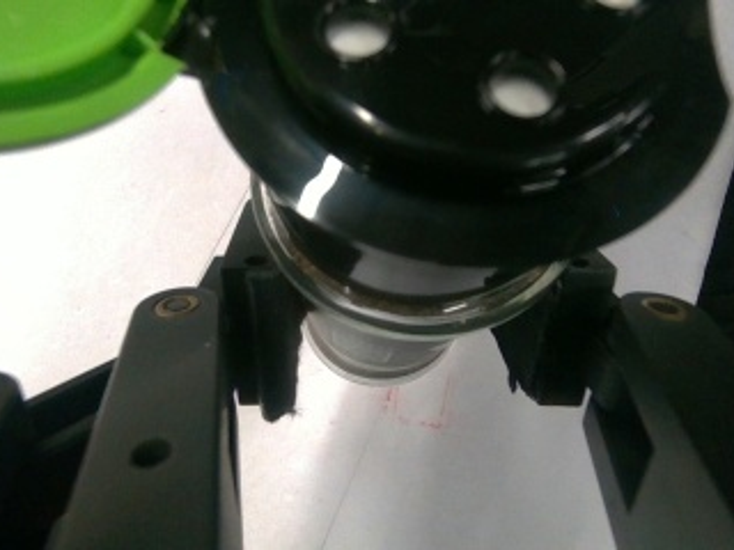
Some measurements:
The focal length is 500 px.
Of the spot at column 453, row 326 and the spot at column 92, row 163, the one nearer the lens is the spot at column 453, row 326.
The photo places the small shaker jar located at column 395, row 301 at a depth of 80 millimeters.
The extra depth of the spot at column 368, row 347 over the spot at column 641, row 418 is 33 millimeters.
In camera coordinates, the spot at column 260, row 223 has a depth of 89 millimeters.
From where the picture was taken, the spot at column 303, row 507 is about 189 millimeters away.
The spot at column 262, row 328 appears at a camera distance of 88 millimeters.
